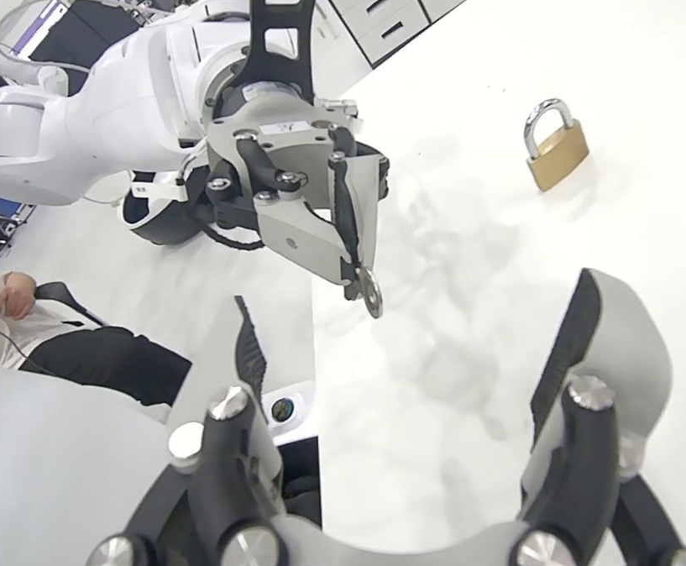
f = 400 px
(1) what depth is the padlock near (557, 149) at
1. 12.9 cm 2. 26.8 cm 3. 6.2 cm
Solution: 2
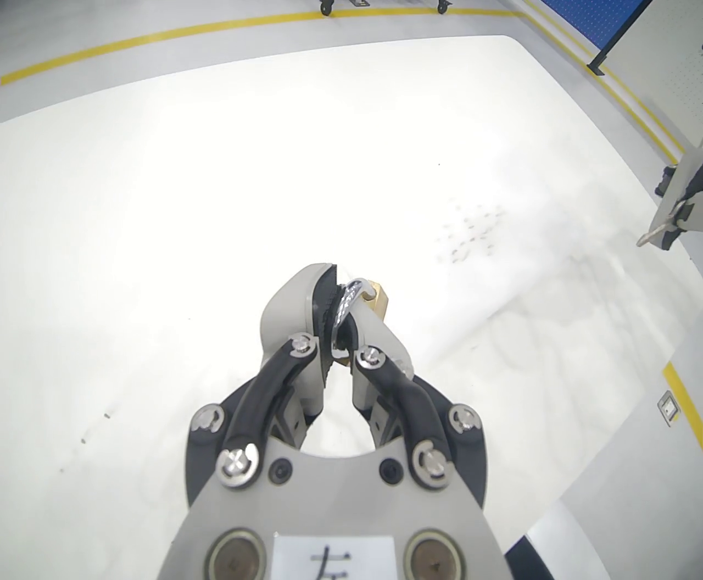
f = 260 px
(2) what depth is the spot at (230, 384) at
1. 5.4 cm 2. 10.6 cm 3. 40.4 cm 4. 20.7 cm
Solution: 4
